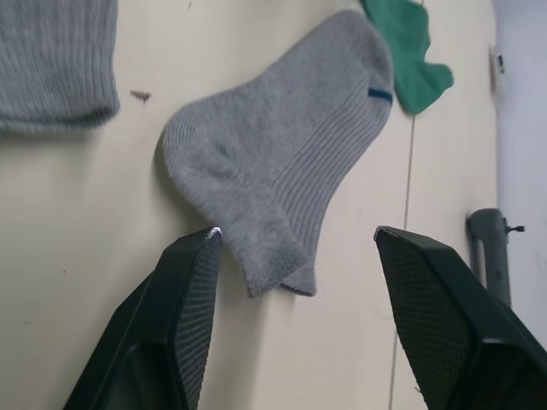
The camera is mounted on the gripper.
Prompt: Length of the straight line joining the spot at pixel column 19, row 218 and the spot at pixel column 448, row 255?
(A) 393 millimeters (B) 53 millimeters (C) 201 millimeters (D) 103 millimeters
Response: (D) 103 millimeters

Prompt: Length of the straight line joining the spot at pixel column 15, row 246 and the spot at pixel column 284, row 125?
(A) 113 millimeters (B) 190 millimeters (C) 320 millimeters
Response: (A) 113 millimeters

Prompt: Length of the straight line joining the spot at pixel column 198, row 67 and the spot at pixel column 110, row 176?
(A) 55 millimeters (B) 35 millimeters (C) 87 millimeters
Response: (A) 55 millimeters

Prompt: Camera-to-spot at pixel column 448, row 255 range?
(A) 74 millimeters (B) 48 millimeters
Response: (A) 74 millimeters

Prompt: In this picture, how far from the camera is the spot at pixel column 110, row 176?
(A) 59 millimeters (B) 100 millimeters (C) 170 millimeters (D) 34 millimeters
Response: (B) 100 millimeters

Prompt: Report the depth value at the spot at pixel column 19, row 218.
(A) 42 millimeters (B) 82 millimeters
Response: (B) 82 millimeters

